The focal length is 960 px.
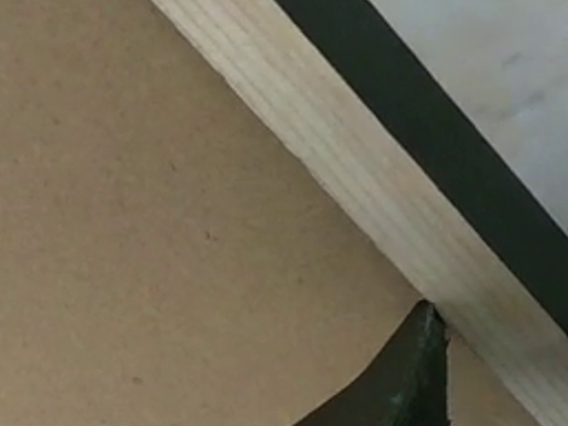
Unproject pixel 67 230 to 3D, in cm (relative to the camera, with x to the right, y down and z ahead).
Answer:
(-3.6, 0.3, 18.1)

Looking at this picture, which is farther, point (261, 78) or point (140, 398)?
point (140, 398)

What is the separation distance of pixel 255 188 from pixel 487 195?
1.54 inches

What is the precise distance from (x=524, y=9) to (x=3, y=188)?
0.318 ft

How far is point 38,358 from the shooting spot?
19.8 cm

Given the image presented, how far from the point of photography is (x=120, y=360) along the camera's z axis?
19.1 cm

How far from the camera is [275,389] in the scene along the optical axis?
18.0 cm

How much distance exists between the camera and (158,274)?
0.178 m

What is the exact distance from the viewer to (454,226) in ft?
0.476

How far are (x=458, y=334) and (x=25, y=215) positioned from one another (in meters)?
0.078

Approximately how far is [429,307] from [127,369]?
0.073 meters

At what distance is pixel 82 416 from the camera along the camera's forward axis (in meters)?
0.201

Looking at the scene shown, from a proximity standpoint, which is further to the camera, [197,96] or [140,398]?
[140,398]

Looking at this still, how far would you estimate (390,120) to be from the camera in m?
0.142

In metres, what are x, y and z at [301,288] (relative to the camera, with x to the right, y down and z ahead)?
(0.004, 0.013, 0.168)

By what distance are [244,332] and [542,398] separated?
0.054 m

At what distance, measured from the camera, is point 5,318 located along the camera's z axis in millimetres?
196

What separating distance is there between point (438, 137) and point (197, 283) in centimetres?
5.4

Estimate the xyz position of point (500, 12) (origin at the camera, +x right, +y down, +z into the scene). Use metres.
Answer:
(0.031, -0.029, 0.135)

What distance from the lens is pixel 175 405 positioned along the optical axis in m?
0.190
